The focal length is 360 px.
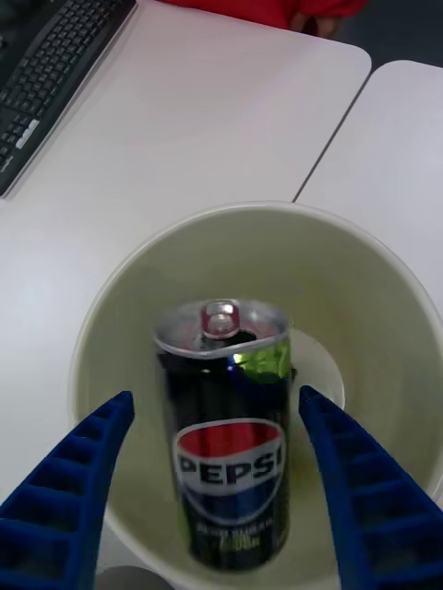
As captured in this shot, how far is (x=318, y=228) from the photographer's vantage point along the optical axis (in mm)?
213

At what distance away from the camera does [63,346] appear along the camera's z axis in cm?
47.6

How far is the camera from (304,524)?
0.216 meters

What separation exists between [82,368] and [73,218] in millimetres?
382

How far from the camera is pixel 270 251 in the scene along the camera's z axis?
0.807 feet

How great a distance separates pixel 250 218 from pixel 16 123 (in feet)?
1.854

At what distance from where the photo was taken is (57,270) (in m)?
0.513

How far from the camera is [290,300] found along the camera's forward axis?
0.298 metres

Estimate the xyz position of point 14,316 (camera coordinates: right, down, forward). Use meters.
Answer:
(-0.288, 0.028, 0.505)

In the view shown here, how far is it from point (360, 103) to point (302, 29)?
0.228 meters

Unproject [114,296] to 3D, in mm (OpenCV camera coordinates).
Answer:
(-66, 0, 228)

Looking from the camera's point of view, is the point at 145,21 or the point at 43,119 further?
the point at 145,21

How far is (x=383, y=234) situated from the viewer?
0.430 meters

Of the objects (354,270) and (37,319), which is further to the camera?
(37,319)

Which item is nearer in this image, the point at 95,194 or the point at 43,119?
the point at 95,194

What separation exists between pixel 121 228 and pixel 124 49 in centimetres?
35.0

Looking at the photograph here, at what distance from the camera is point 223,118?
533mm
